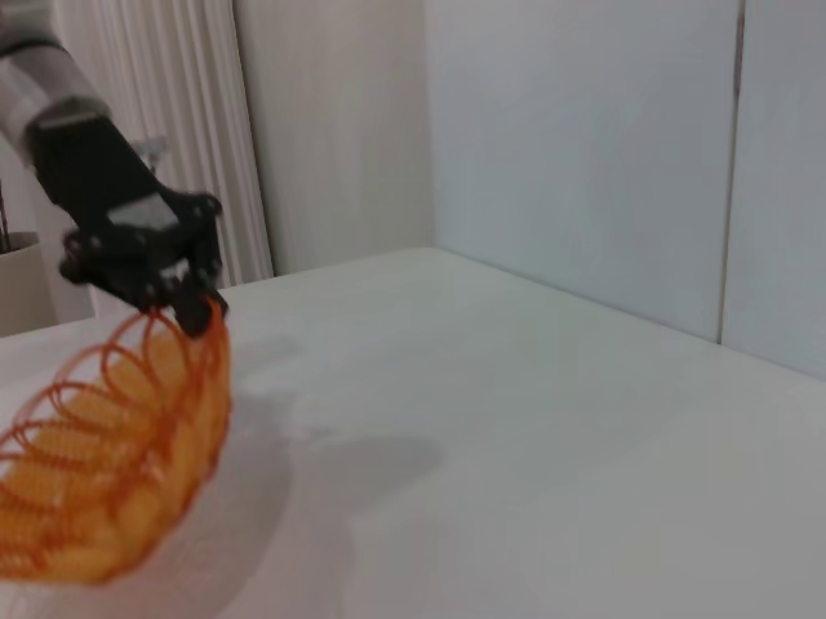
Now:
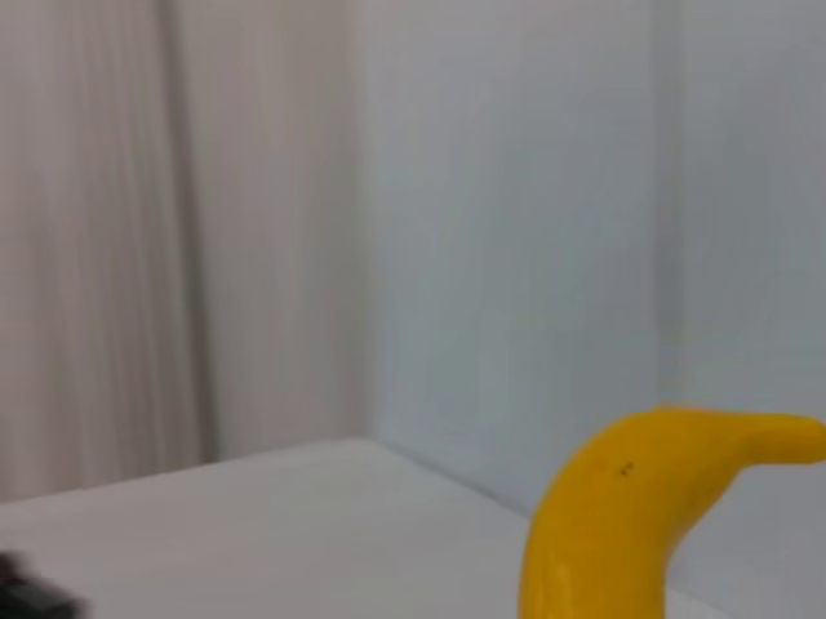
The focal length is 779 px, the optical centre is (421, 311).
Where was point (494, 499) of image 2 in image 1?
[544, 289]
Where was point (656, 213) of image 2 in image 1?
out of view
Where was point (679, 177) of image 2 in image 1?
out of view
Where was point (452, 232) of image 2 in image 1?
[492, 28]
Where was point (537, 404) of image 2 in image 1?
[583, 193]
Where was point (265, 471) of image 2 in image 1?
[327, 279]
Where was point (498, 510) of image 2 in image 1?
[548, 297]
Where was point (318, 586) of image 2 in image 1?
[387, 361]
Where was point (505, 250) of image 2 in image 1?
[547, 39]
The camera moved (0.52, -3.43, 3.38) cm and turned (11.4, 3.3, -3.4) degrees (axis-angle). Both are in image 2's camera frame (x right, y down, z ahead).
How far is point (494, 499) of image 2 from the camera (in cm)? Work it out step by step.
Match in image 1: (544, 289)
Lens distortion: small
Corrected for the turn = (544, 289) rotated by (-11.4, -3.3, 3.4) degrees = (496, 451)
Shift in y = 451 - 499 = -48 px
Pixels from centre = 451 - 311 = 140 px
Depth = (focal length * move down - pixels from centre * move ahead) / shift = (779 * (-3.43) - 140 * 3.38) / (-48) = (-2671.97 - 473.2) / (-48) = -3145.17 / (-48) = 65.5 cm
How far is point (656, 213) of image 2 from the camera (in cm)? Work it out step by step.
Match in image 1: out of view, so can't triangulate
Depth by eye ~ 50.1 cm
